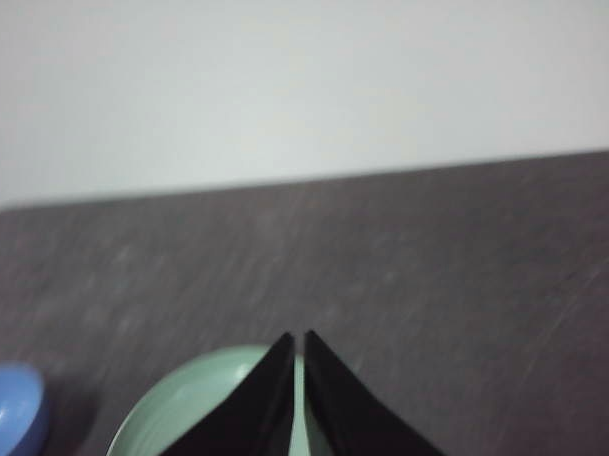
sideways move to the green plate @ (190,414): left by 10.1 centimetres
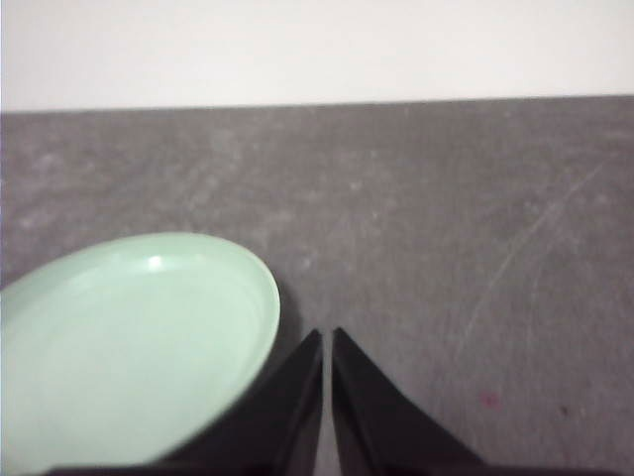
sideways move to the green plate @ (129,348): left by 12.9 centimetres
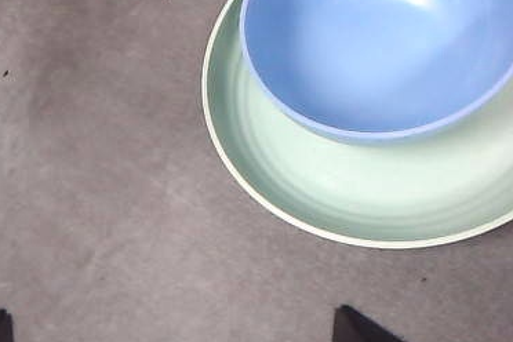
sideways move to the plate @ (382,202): right by 11.1 centimetres
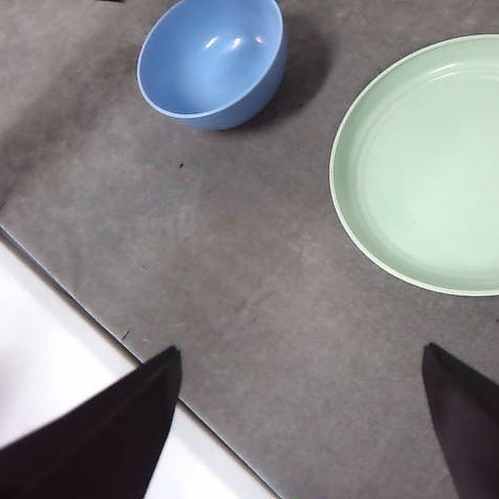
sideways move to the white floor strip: left by 22.9 centimetres
